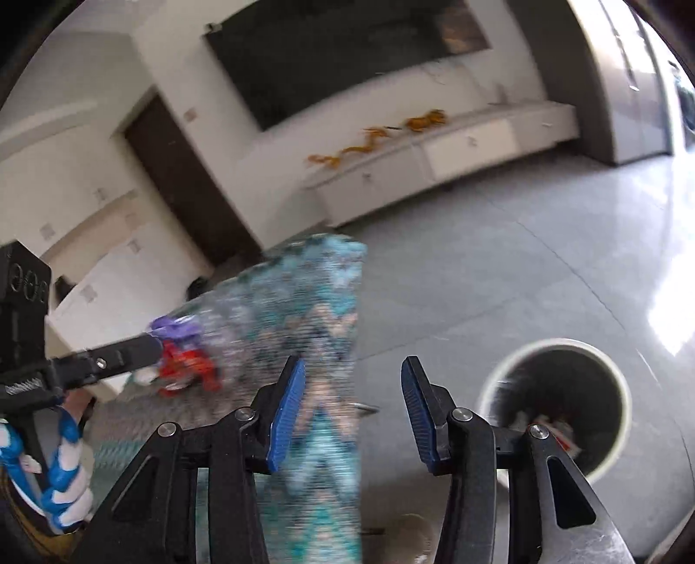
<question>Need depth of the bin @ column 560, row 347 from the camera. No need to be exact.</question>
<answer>32 centimetres</answer>
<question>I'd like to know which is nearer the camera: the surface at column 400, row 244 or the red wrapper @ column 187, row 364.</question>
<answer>the red wrapper @ column 187, row 364</answer>
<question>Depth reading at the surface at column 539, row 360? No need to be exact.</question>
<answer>34 centimetres</answer>
